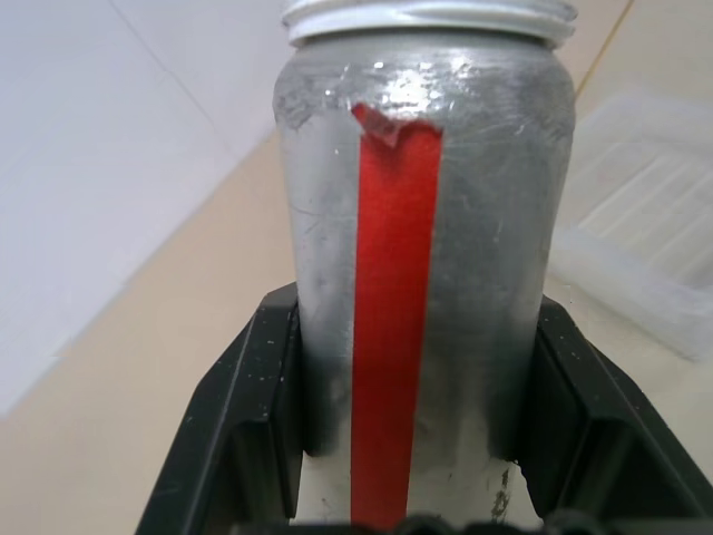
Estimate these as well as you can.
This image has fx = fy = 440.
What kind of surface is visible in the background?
A plain beige surface.
Can you measure the point at (230, 362) to the point at (422, 223)?
3.6 cm
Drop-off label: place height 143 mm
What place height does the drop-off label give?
The drop-off label gives a place height of 143 mm.
For this image, determine the depth of the point at (422, 223).
5.6 cm
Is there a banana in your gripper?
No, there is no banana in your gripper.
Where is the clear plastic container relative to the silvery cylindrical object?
The clear plastic container is to the right of the silvery cylindrical object, in the background.
